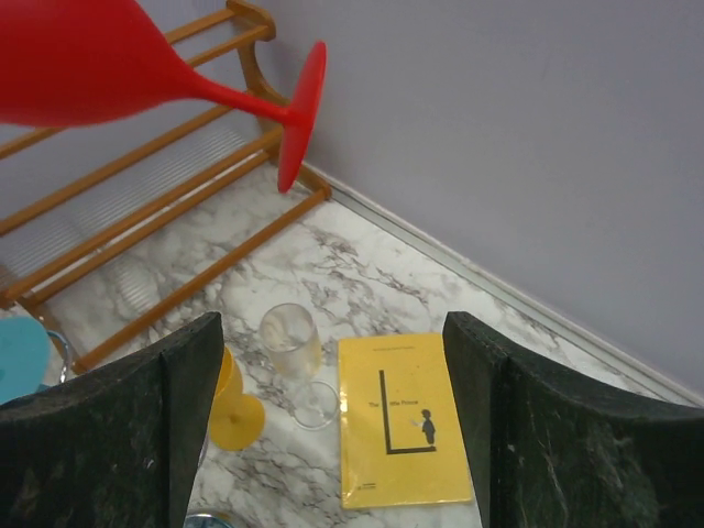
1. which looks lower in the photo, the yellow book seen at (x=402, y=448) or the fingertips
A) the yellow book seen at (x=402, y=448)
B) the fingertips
A
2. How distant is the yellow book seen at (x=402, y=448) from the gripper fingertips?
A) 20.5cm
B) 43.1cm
B
